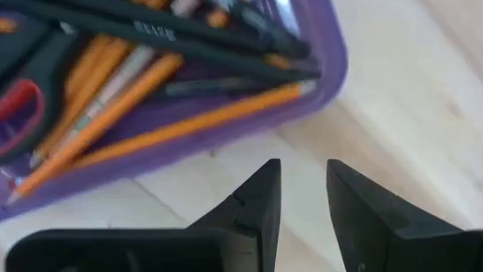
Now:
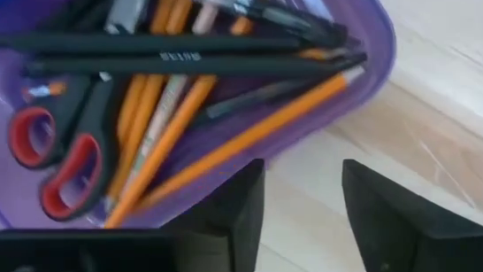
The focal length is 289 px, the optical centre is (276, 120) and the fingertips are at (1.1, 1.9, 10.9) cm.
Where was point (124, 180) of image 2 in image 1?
[59, 138]
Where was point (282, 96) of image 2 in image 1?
[240, 91]
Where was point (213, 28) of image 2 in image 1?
[191, 14]
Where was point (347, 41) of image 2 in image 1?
[309, 57]
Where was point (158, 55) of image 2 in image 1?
[132, 22]
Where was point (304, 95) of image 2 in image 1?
[261, 94]
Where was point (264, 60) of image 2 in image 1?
[233, 56]
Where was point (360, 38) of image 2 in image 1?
[319, 58]
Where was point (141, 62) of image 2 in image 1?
[113, 26]
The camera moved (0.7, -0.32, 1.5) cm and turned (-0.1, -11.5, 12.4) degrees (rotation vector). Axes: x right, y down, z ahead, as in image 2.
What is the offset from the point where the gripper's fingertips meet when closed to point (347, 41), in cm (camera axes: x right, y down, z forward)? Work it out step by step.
Match in image 1: (309, 57)
Lens distortion: small
Corrected for the turn = (309, 57) rotated by (0.1, 11.5, -12.4) degrees = (354, 42)
Disparity in x = 354 - 347 = 7 px, too small to triangulate
Depth by eye ≈ 14.3 cm
Right of the camera = (x - centre x) × depth / focal length = (347 - 276) × 14.3 / 289 = 3.5 cm
Down from the camera = (y - centre y) × depth / focal length = (41 - 120) × 14.3 / 289 = -3.9 cm
From the fingertips = (right, down, depth) - fingertips = (3.5, -3.9, 14.3) - (1.1, 1.9, 10.9) = (2.4, -5.8, 3.4) cm
If I closed now, would that point be between the fingertips? no
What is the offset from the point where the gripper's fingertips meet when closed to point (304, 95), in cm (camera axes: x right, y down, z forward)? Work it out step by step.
Match in image 1: (261, 94)
Lens distortion: small, but the point shifts too little to triangulate reliably
Depth by eye ≈ 14.6 cm
Right of the camera = (x - centre x) × depth / focal length = (304 - 276) × 14.6 / 289 = 1.4 cm
Down from the camera = (y - centre y) × depth / focal length = (95 - 120) × 14.6 / 289 = -1.3 cm
From the fingertips = (right, down, depth) - fingertips = (1.4, -1.3, 14.6) - (1.1, 1.9, 10.9) = (0.3, -3.2, 3.7) cm
If I closed now, would that point be between the fingertips? no
